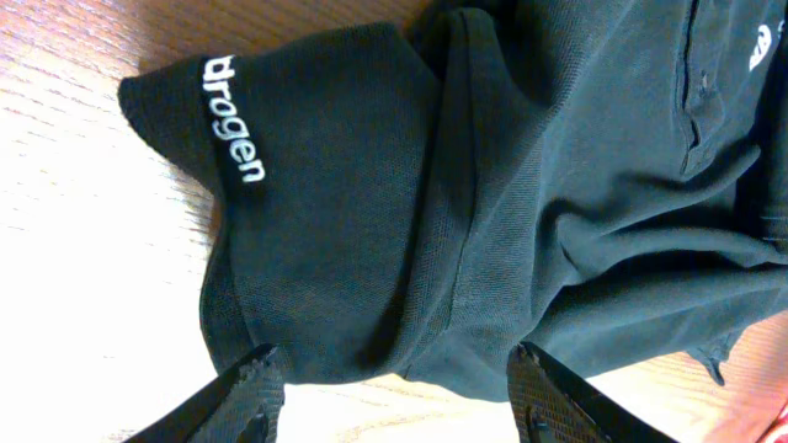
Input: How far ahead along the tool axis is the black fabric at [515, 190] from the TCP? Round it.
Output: around 5 centimetres
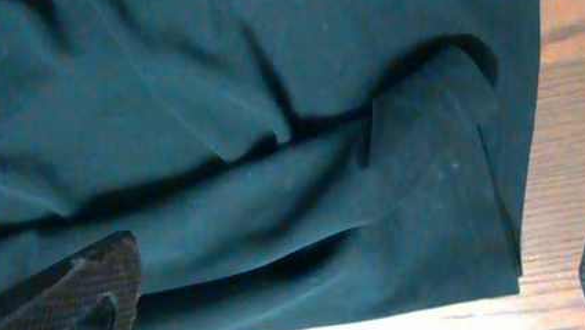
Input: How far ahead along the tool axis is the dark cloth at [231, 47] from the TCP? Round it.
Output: around 13 centimetres
